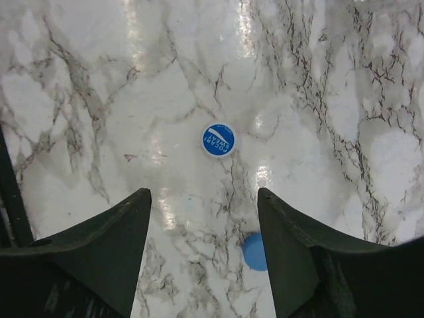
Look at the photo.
The distance from the camera to point (195,227) exceeds that to the printed blue cap @ (219,141) by 0.034 meters.
Taking depth into account, the printed blue cap @ (219,141) and point (8,223) are 0.224 meters apart.
From point (341,219) to the plain blue cap @ (253,252) it is 0.084 meters.
Relative to the camera, point (101,67) sits at a depth of 0.209 meters.
The camera depth at the plain blue cap @ (253,252) is 0.232 meters.
Point (400,76) sits 0.201 meters from the camera.
